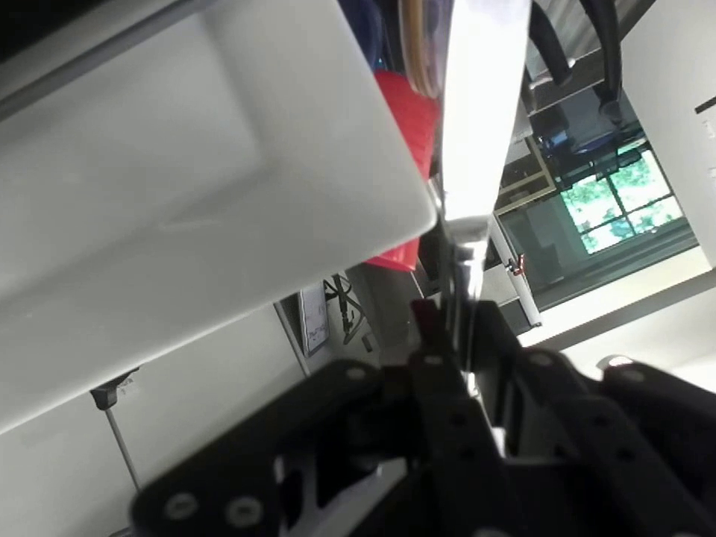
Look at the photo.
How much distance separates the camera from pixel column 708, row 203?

Approximately 4350 millimeters.

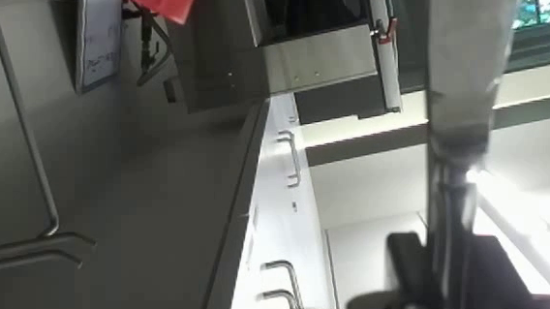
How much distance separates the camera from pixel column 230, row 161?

Approximately 1053 millimeters.

